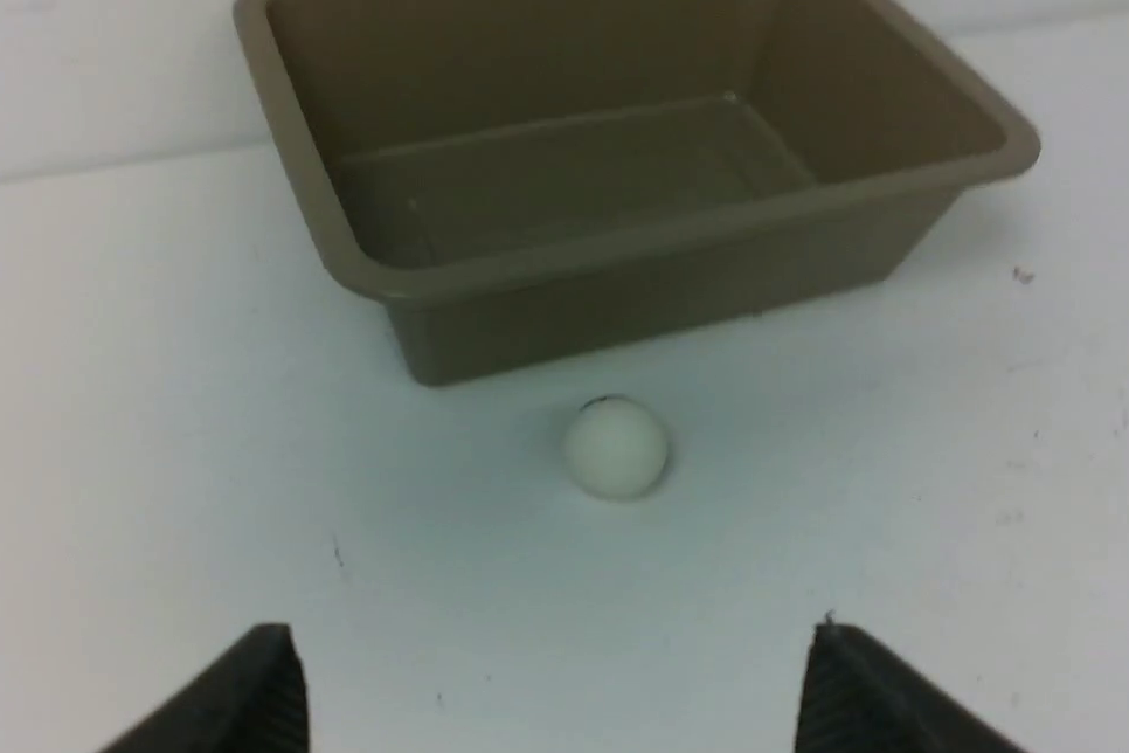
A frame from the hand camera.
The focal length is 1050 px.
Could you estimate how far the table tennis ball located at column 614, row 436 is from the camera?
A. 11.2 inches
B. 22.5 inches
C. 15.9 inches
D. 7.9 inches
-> C
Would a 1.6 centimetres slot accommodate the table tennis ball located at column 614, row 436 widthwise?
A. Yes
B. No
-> B
